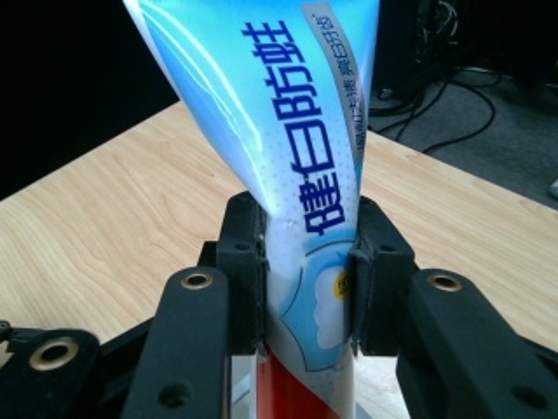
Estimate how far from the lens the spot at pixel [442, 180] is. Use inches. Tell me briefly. 16 in or so.
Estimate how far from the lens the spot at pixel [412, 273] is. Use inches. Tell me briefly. 3 in or so.
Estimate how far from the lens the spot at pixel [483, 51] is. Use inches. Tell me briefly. 70 in or so.
